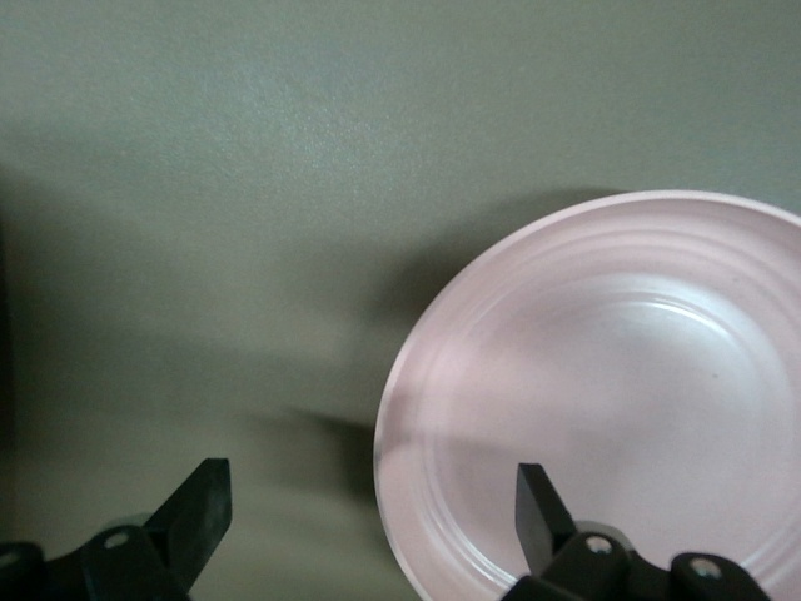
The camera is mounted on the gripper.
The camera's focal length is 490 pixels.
The lateral and vertical move bringing the gripper in line with the pink plate @ (601, 390) is 9.0 centimetres to the right and 2.5 centimetres up.
For the fingertips to be even with the pink plate @ (601, 390), the arm must advance 3.4 centimetres.
